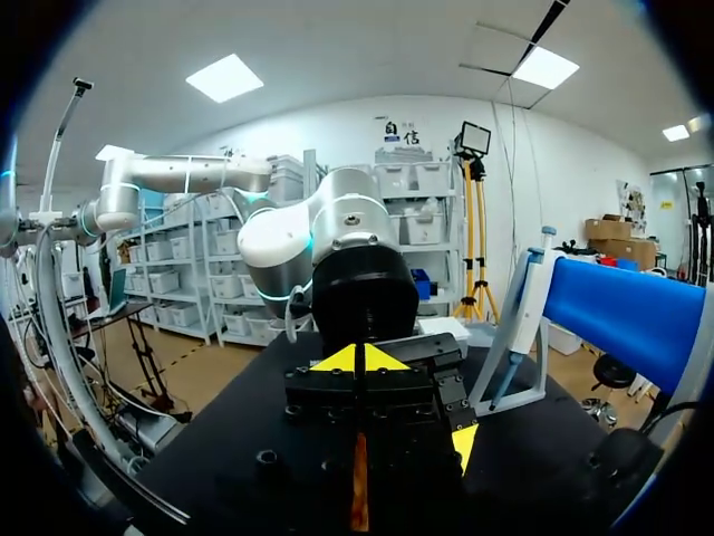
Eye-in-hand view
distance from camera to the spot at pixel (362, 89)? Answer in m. The camera is 2.032 meters from the spot at pixel (362, 89).
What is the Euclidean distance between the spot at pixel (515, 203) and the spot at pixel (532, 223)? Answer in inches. Around 12.5 inches, point to point.
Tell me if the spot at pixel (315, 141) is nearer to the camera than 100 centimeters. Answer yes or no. No
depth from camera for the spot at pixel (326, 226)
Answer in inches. Looks like 9.6 inches.
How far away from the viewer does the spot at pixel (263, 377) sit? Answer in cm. Somewhere near 45.4 centimeters.
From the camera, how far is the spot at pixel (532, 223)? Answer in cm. I'd say 212.8 centimeters.
